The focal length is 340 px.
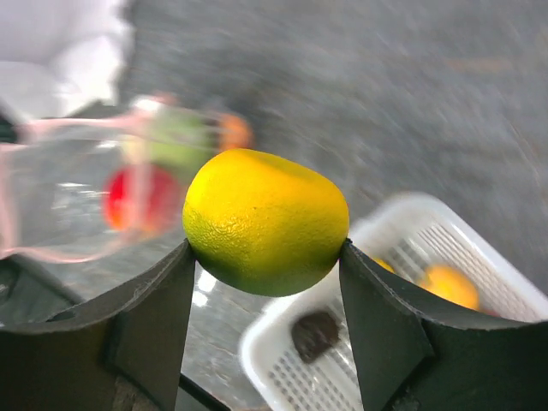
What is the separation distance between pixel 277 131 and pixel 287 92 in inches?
2.16

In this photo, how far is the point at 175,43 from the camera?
503mm

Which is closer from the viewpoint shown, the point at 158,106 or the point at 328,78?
the point at 158,106

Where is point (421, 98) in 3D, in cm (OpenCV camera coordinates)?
(18.3, -13.2, 40.8)

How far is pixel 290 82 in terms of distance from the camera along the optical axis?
45.3 cm

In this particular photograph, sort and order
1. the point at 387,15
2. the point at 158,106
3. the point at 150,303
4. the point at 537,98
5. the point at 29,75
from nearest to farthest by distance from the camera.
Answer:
1. the point at 150,303
2. the point at 158,106
3. the point at 537,98
4. the point at 387,15
5. the point at 29,75

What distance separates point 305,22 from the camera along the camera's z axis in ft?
1.47

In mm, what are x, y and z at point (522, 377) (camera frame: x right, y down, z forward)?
(34, 23, 46)

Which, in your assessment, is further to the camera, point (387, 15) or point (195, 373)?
point (195, 373)

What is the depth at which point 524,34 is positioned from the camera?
0.38 m

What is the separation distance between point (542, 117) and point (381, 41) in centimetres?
20.4

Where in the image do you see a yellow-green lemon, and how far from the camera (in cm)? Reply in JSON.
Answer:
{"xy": [265, 221], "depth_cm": 12.3}

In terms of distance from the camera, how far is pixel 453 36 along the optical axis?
1.307ft

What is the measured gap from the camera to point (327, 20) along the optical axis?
0.44 m

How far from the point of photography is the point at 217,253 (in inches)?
5.09

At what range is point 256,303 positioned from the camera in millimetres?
464

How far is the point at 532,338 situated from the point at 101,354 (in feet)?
0.23

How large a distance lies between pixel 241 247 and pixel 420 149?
35.2 cm
